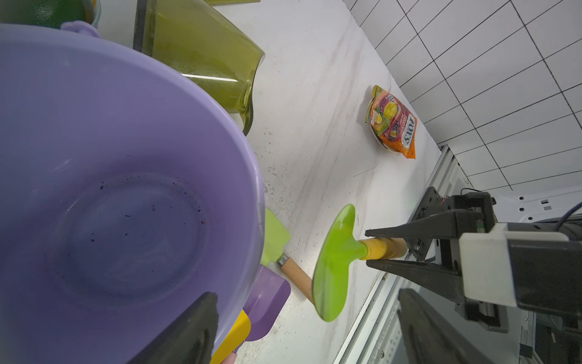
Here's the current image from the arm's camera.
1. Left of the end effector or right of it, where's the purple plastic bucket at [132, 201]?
left
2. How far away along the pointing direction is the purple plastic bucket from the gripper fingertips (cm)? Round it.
15 cm
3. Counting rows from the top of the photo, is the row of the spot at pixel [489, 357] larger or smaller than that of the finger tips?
larger
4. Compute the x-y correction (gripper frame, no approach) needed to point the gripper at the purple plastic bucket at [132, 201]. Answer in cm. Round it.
left: 21 cm and down: 4 cm
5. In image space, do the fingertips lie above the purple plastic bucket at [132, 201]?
no
